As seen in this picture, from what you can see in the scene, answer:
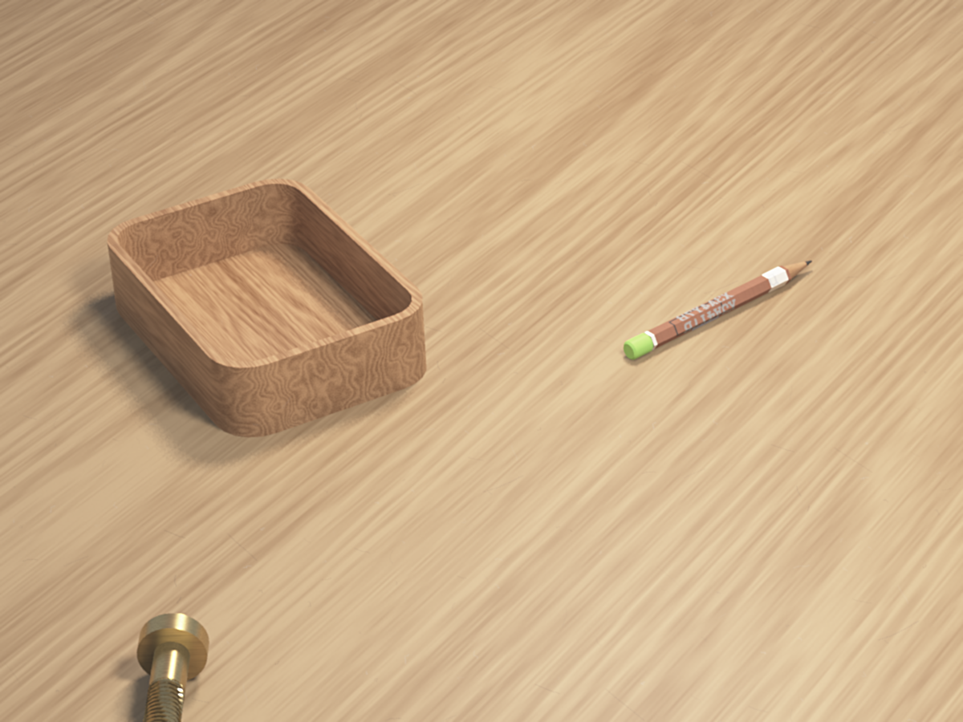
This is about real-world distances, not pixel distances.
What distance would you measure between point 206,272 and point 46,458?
0.179 m

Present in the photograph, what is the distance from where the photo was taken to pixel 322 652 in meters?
1.105

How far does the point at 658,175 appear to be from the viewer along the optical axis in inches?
57.09

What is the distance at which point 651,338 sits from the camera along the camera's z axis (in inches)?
50.81

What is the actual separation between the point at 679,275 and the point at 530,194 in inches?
4.81

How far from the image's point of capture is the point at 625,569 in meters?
1.146

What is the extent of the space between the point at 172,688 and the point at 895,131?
0.629 metres

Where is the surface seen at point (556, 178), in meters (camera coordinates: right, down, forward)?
(0.043, -0.105, 1.452)

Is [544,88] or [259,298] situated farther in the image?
[544,88]

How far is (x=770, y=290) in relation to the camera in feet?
4.388

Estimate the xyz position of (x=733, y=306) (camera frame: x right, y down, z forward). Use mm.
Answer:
(132, -29, 1319)

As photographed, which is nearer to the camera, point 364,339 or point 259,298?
point 364,339

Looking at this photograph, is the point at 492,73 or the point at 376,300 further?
the point at 492,73

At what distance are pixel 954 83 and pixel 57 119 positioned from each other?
0.547 metres

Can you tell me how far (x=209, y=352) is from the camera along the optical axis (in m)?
1.235

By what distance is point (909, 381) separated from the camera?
126.4 centimetres

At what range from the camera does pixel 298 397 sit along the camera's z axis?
1.243 metres
